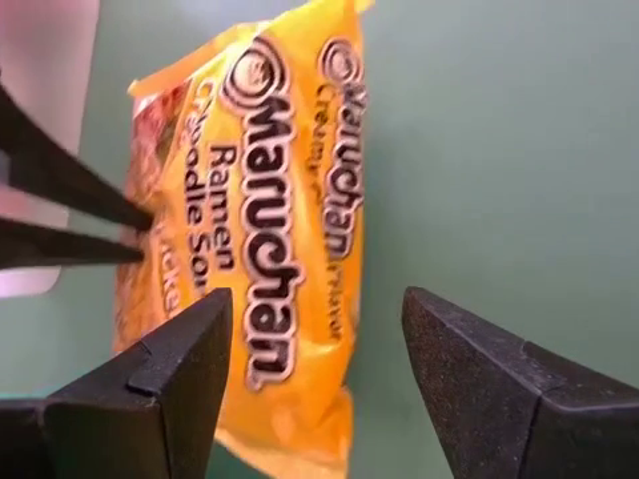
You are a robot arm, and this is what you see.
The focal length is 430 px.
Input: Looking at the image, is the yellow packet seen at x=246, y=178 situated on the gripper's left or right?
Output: Left for the yellow packet seen at x=246, y=178.
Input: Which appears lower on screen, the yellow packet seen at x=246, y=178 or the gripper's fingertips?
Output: The gripper's fingertips are lower in the image.
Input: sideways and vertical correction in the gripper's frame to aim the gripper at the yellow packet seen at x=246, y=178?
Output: It's 0.8 inches to the left and 1.2 inches up.
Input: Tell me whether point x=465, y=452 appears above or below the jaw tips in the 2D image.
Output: In the 2D image, point x=465, y=452 is below the jaw tips.
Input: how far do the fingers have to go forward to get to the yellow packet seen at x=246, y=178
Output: 0.9 inches more.
